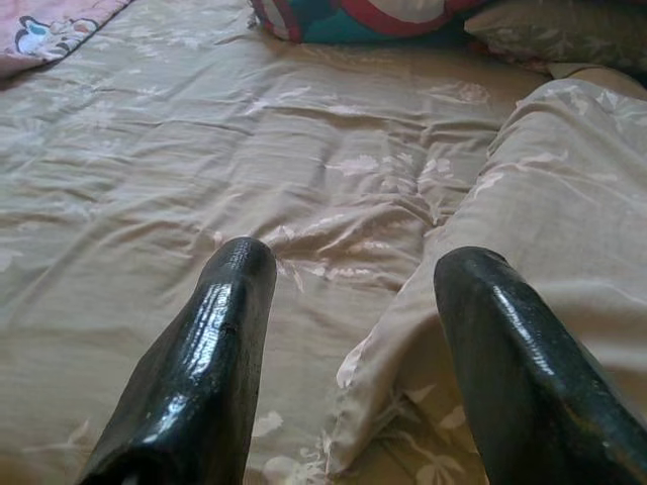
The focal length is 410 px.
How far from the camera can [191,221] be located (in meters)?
0.503

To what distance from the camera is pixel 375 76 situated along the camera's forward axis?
811 mm

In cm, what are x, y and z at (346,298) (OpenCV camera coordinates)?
(2.1, 5.9, 44.5)

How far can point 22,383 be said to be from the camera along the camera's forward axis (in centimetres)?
35.3

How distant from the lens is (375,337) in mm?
333

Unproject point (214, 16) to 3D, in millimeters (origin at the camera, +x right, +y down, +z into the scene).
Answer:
(-270, -546, 968)

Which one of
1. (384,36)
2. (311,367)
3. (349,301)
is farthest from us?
(384,36)

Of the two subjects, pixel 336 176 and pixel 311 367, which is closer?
pixel 311 367

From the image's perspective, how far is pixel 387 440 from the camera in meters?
0.331

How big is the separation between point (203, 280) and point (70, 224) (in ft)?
1.612

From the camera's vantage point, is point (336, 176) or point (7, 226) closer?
point (7, 226)

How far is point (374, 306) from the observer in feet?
1.442

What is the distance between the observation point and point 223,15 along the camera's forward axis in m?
0.977

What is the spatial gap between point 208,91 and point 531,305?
76.3 cm

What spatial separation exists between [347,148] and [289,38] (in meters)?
0.383

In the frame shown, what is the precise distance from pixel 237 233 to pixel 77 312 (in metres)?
0.185

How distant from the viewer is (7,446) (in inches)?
12.76

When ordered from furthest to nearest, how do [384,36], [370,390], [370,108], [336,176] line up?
[384,36] → [370,108] → [336,176] → [370,390]

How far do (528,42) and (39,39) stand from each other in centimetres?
95.6

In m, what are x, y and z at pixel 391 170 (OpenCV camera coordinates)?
(0.097, -0.112, 0.618)

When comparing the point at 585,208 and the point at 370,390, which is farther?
the point at 585,208

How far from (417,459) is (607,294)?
19.5cm

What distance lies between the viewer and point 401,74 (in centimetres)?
82.3
